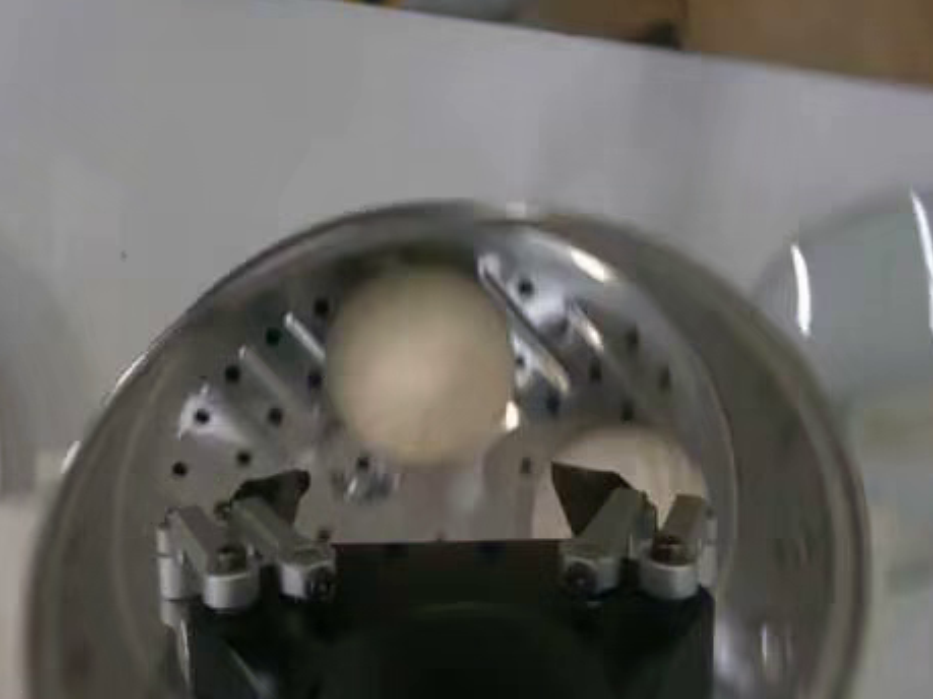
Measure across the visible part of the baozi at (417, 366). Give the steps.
True size: about 6.8 cm
Edges: (328, 366), (513, 366)
Apparent size = 513 - 328 = 185 px
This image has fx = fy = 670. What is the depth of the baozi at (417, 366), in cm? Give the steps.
Distance from the camera = focal length * true size / apparent size = 670 * 6.8 / 185 = 24.6 cm
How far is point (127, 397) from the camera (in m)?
0.218
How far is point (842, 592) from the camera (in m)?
0.261
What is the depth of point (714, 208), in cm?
43.7
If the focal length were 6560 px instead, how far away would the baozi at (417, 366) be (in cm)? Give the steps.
Distance from the camera = focal length * true size / apparent size = 6560 * 6.8 / 185 = 241.1 cm
